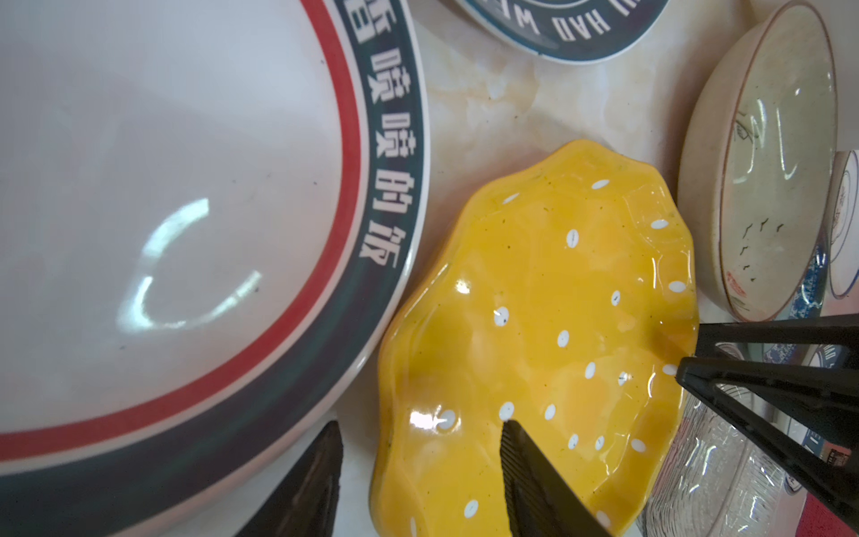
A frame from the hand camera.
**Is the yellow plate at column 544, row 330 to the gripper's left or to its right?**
right

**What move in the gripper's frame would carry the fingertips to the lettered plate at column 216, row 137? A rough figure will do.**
6 cm left, then 8 cm up, then 2 cm forward

